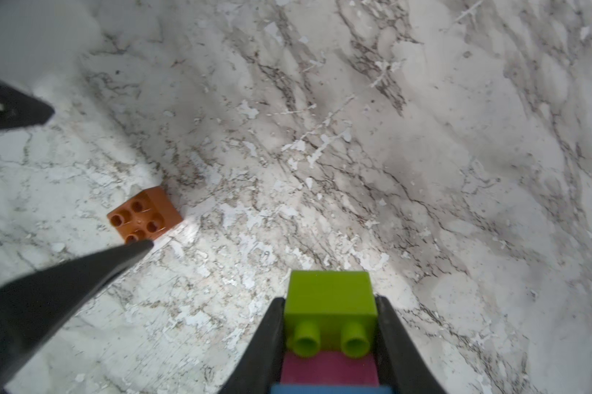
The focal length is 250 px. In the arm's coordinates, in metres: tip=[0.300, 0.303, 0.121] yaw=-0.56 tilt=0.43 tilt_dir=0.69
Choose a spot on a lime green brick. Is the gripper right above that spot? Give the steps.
Lime green brick: at (330, 311)
Where the gripper would land: (325, 314)
Offset right in the picture ≈ -0.001 m
Offset up in the picture ≈ 0.010 m
Picture right, in the arm's axes = (cos(yaw), sin(yaw)) = (cos(-0.56), sin(-0.56)) = (0.847, -0.531)
Picture up, in the arm's axes = (-sin(yaw), cos(yaw)) = (0.531, 0.847)
Move = offset right × picture right + offset up × picture up = -0.001 × (0.847, -0.531) + 0.010 × (0.531, 0.847) = (0.004, 0.009) m
Target = tip + move = (0.300, 0.303) + (0.004, 0.009) = (0.304, 0.312) m
Length of the move = √(0.004² + 0.009²) = 0.010 m
Lined up (within 0.02 m)? 0.010 < 0.02, so yes
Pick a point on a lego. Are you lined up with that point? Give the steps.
Lego: at (148, 214)
Where the gripper would land: (325, 314)
Offset right in the picture ≈ -0.111 m
Offset up in the picture ≈ 0.020 m
Picture right, in the arm's axes = (cos(yaw), sin(yaw)) = (cos(-0.56), sin(-0.56)) = (0.847, -0.531)
Picture up, in the arm's axes = (-sin(yaw), cos(yaw)) = (0.531, 0.847)
Move = offset right × picture right + offset up × picture up = -0.111 × (0.847, -0.531) + 0.020 × (0.531, 0.847) = (-0.083, 0.076) m
Target = tip + move = (0.300, 0.303) + (-0.083, 0.076) = (0.217, 0.379) m
Length of the move = √((-0.083)² + 0.076²) = 0.113 m
Lined up (within 0.02 m)? 0.113 ≥ 0.02, so no
